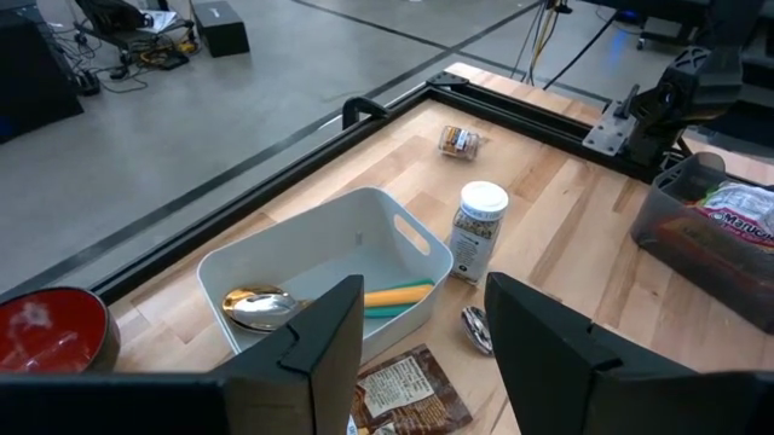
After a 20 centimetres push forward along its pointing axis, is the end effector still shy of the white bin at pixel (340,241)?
Yes.

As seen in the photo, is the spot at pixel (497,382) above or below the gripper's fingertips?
In the photo, the spot at pixel (497,382) is below the gripper's fingertips.

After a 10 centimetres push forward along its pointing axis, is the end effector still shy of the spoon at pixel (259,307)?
Yes.

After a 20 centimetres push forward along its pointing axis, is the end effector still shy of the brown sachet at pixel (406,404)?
No.

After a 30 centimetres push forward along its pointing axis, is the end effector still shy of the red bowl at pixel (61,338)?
No.

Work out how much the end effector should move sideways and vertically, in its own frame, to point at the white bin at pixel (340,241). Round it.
Move the gripper 7 centimetres left and 11 centimetres down.

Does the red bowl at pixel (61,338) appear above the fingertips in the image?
No.

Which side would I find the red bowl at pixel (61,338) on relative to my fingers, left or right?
That's left.

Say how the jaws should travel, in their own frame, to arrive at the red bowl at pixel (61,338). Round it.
The fingertips will meet the red bowl at pixel (61,338) after a gripper-frame move of 29 centimetres left, 15 centimetres down and 17 centimetres forward.

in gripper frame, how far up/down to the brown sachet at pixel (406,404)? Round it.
It's 20 centimetres down.

